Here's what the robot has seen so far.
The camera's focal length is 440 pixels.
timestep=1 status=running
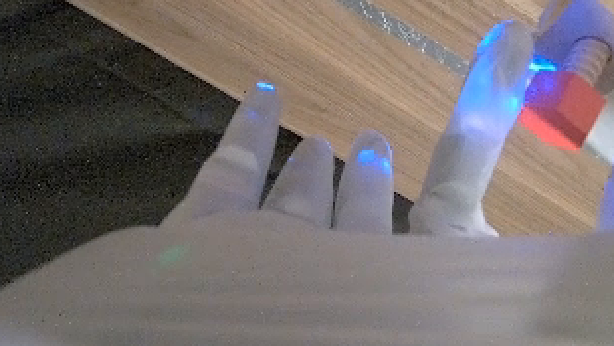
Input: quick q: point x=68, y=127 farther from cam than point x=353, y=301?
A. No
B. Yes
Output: B. Yes
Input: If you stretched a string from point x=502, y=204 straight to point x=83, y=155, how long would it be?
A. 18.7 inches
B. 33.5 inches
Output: A. 18.7 inches
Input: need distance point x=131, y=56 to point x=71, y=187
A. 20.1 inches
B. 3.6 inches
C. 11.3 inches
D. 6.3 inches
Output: D. 6.3 inches
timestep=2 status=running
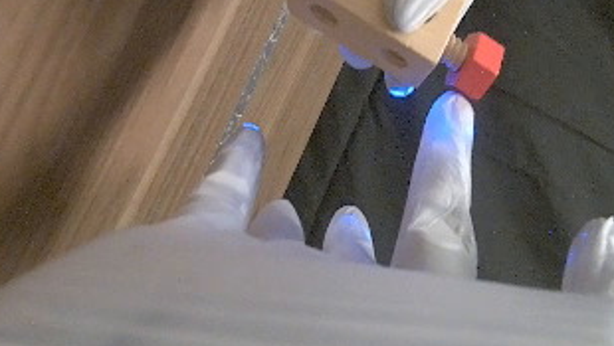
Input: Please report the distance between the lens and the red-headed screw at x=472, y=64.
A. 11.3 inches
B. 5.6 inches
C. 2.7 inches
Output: B. 5.6 inches
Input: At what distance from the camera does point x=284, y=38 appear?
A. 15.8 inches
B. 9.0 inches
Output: A. 15.8 inches
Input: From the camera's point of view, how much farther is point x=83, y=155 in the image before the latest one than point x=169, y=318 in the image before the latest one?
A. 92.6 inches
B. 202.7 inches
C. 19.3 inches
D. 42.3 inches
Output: C. 19.3 inches
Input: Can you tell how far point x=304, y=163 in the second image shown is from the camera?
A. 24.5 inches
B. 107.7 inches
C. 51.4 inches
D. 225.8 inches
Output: A. 24.5 inches
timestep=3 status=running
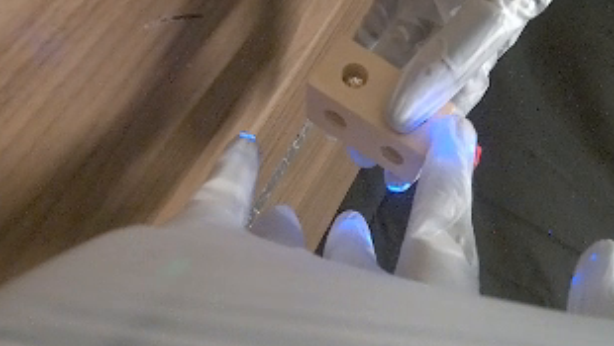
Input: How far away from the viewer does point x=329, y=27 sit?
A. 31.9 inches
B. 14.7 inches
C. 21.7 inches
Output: B. 14.7 inches
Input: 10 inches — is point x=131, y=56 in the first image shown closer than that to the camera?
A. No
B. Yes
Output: A. No
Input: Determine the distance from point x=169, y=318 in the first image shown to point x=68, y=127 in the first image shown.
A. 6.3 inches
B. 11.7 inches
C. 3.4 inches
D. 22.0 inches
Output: D. 22.0 inches
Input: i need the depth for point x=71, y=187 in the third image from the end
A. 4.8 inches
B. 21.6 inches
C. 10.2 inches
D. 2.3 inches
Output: B. 21.6 inches
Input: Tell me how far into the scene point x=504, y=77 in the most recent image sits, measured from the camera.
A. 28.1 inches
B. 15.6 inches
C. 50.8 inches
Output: A. 28.1 inches
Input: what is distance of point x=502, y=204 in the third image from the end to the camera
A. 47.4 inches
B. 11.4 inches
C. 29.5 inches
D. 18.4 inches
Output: D. 18.4 inches
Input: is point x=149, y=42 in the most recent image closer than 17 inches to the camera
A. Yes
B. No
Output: A. Yes
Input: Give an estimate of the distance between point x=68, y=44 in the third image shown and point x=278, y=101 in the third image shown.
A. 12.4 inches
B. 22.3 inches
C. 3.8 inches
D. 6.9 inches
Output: D. 6.9 inches
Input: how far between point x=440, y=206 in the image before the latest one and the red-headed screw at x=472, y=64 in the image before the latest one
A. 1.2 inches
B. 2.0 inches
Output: B. 2.0 inches
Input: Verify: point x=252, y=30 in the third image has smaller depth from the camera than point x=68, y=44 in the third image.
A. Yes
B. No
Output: B. No
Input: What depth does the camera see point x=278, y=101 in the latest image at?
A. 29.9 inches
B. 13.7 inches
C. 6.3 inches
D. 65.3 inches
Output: B. 13.7 inches
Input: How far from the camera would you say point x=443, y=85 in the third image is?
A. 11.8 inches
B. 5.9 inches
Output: B. 5.9 inches
